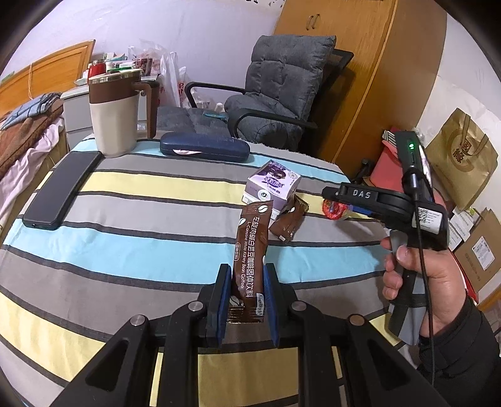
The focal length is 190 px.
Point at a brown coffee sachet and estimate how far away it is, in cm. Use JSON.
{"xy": [247, 290], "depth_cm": 11.0}
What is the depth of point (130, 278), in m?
0.132
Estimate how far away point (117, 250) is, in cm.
14.4
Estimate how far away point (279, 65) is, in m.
0.441
